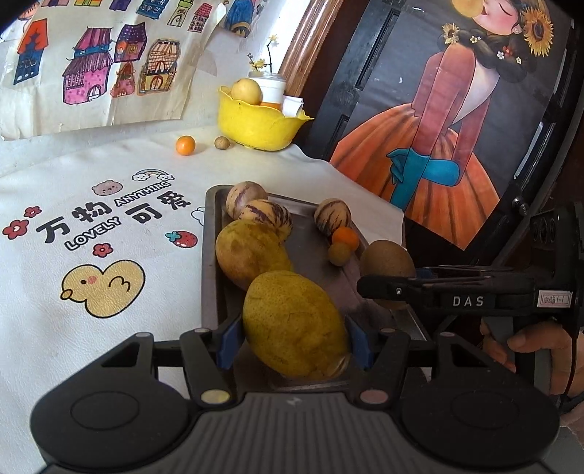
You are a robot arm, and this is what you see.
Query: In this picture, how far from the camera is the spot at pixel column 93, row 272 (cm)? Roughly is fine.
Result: 17 centimetres
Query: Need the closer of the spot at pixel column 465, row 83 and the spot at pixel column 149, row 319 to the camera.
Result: The spot at pixel column 149, row 319
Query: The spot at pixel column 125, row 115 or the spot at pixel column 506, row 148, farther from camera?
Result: The spot at pixel column 506, row 148
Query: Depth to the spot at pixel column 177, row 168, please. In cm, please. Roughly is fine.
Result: 35 centimetres
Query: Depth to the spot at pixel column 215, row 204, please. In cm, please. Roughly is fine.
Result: 29 centimetres
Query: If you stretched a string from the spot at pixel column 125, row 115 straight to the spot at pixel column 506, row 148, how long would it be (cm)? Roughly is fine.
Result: 104 centimetres
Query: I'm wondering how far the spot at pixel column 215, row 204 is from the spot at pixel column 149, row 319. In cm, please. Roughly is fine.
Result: 16 centimetres
